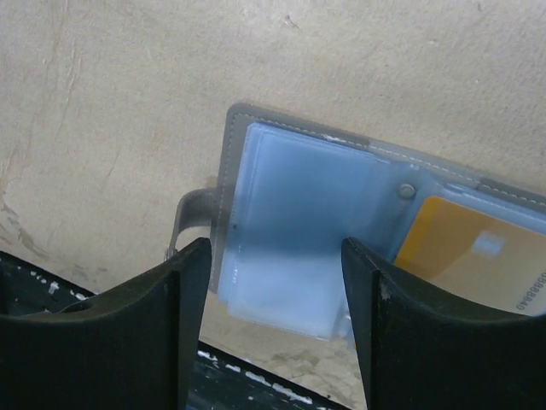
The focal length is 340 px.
If this photo were rotated a quarter turn clockwise, which part would the gold credit card at 486,260 end up in, bottom or top? bottom
Suppose the image is cut in two down the middle and only the left piece is saved. Is the gold credit card at 486,260 in the saved piece? no
